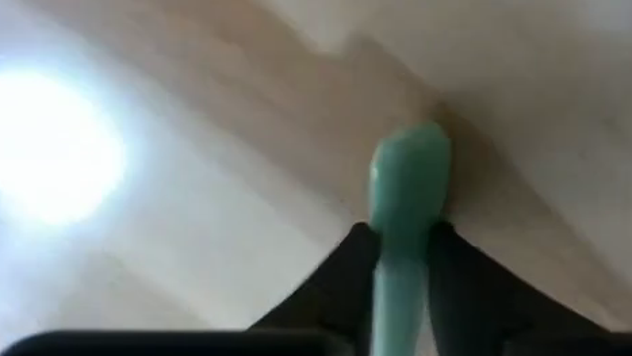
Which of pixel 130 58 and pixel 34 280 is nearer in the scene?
pixel 130 58

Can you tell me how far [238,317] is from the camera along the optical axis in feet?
0.48

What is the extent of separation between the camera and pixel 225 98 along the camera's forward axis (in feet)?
0.33

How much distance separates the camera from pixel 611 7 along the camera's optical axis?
0.07 meters

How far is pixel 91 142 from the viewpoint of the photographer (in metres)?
0.12

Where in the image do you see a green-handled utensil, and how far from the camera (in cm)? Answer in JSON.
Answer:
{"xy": [405, 214], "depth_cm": 9.7}

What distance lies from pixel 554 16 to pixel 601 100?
1.9 cm

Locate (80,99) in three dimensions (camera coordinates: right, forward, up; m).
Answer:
(-0.056, 0.111, 0.019)

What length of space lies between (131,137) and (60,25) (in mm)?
29

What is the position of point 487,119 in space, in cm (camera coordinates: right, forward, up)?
(3.5, 8.5, 1.2)

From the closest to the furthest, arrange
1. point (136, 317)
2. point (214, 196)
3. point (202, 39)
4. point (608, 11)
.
point (608, 11)
point (202, 39)
point (214, 196)
point (136, 317)

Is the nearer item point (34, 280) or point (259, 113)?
point (259, 113)

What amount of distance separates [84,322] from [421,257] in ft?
0.44

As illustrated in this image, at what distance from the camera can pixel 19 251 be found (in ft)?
0.51

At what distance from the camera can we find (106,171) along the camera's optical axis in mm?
123

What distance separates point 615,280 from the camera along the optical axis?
9.8cm

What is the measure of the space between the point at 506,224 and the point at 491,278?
0.098 feet

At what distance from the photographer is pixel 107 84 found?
0.350 feet
